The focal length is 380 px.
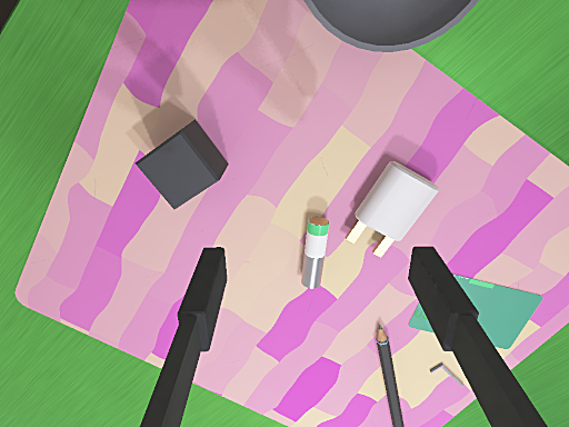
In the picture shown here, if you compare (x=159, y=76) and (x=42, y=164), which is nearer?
(x=159, y=76)

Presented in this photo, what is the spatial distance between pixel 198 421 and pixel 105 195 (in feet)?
0.756

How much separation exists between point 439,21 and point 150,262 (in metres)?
0.238

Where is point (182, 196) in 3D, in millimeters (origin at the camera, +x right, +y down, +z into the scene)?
(-59, -10, 217)

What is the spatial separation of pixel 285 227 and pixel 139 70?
0.134 m

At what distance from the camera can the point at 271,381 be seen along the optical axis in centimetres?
32.3

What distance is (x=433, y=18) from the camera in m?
0.192

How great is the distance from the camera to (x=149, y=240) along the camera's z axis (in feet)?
0.884

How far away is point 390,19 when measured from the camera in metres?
0.200

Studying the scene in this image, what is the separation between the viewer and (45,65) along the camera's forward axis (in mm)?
225

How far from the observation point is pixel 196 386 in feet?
1.085

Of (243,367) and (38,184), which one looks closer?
(38,184)

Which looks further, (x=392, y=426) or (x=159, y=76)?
(x=392, y=426)

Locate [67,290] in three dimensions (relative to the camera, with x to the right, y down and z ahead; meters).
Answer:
(-0.167, 0.060, 0.290)

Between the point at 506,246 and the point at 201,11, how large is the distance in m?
0.248

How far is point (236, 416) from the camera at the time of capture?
34.5 cm

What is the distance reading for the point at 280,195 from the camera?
25.2 cm
